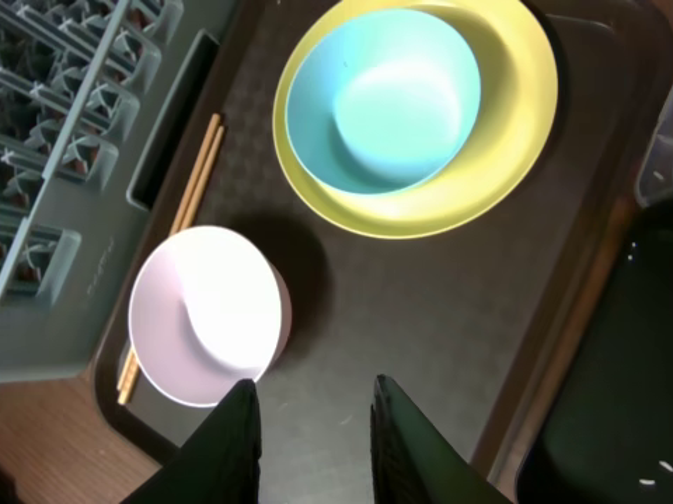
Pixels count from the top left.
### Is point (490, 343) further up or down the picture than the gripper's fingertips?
Up.

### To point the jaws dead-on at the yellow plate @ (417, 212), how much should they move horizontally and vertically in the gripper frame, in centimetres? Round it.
7 centimetres to the right; 3 centimetres down.

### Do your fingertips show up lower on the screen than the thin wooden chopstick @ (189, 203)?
Yes.

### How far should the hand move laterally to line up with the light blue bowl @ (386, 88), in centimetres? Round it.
5 centimetres to the right.

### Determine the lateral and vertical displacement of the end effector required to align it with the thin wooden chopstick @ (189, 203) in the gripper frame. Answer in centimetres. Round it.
10 centimetres to the left; 5 centimetres down.

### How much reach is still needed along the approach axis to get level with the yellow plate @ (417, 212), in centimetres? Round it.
About 21 centimetres.

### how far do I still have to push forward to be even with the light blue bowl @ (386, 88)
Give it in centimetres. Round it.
About 27 centimetres.

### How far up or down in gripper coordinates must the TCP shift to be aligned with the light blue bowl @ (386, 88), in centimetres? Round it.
4 centimetres up.

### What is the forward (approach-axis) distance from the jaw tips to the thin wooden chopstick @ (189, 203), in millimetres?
About 277 millimetres.

